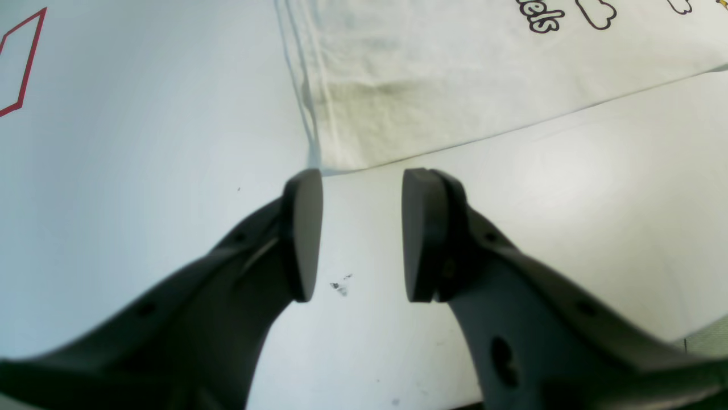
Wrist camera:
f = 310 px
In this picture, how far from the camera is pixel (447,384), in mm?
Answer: 212
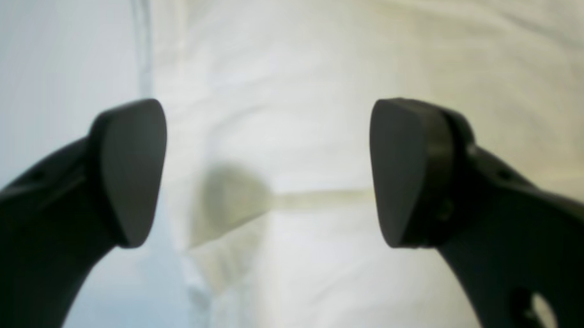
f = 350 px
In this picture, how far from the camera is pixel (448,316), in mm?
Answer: 184
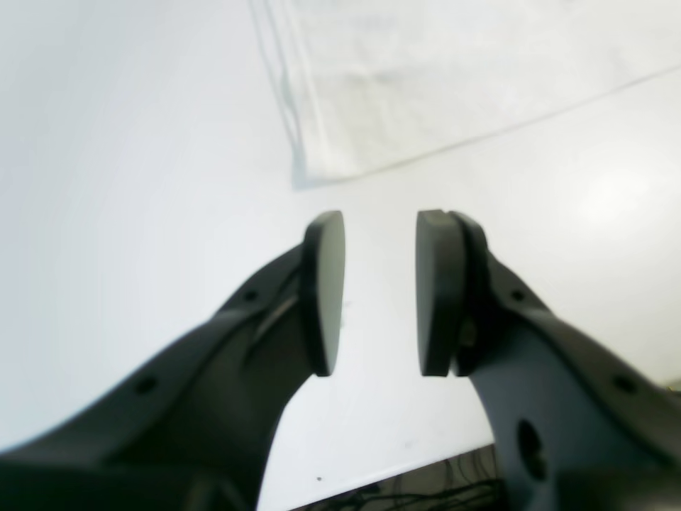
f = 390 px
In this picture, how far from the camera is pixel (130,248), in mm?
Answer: 299
